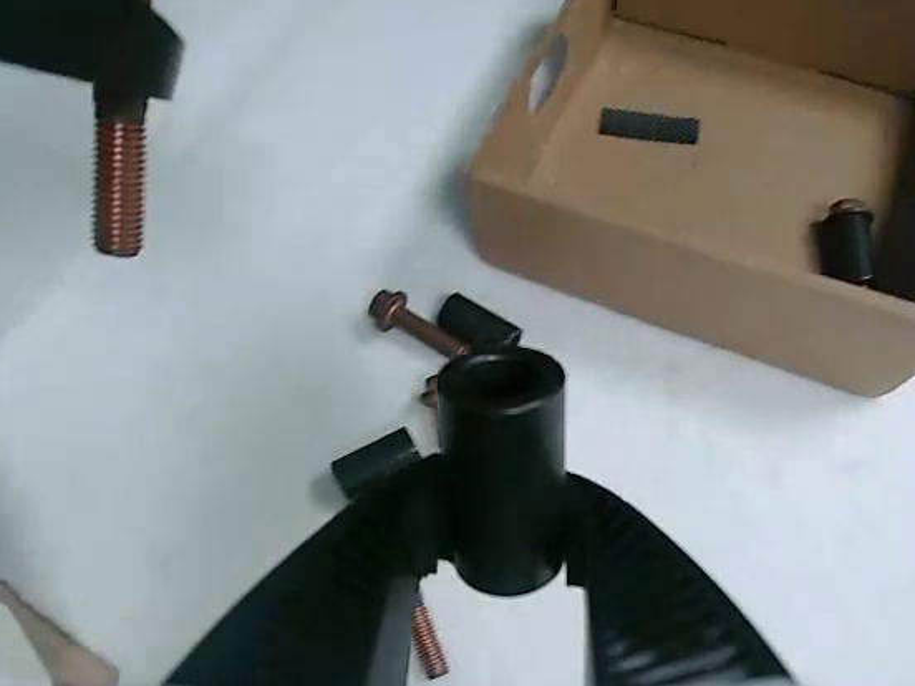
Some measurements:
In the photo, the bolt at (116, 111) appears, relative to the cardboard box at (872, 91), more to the left.
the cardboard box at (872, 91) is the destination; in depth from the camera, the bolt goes farther
